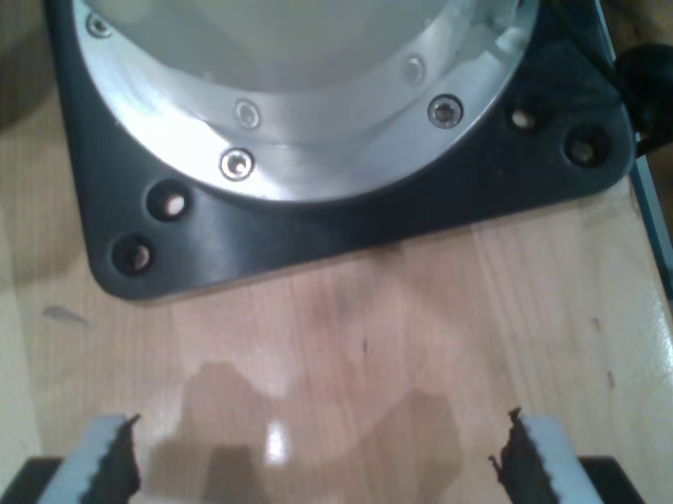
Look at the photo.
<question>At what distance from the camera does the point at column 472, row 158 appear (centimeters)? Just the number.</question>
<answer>16.6</answer>
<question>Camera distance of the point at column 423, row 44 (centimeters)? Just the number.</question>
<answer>15.0</answer>
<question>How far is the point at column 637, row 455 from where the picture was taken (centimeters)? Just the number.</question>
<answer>15.9</answer>
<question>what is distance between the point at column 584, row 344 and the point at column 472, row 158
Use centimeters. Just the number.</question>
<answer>5.5</answer>
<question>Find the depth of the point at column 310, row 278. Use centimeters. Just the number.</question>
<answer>17.2</answer>
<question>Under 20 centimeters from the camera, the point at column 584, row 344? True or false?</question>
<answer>true</answer>
